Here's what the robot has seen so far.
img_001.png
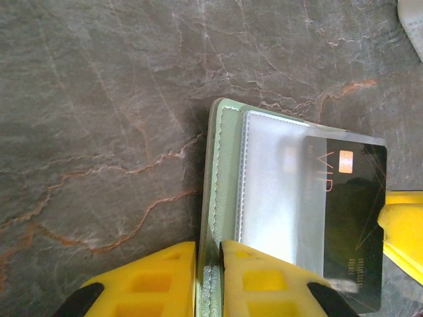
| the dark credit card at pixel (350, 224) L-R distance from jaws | right 68 millimetres |
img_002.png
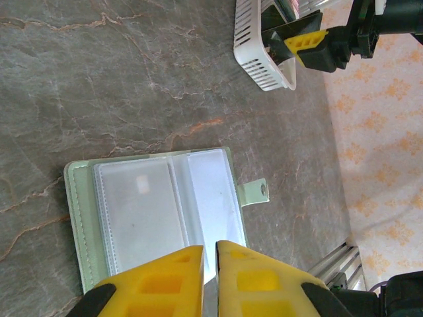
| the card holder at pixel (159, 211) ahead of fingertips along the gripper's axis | 65 millimetres |
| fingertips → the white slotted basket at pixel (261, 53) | 254 millimetres |
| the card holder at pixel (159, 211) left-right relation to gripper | left |
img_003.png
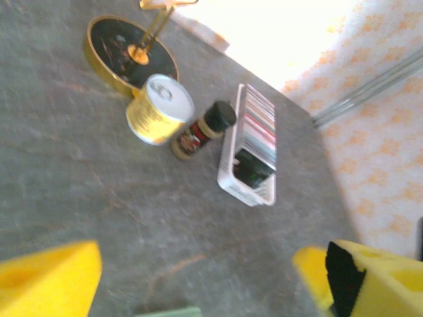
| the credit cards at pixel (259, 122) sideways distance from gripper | right 91 millimetres |
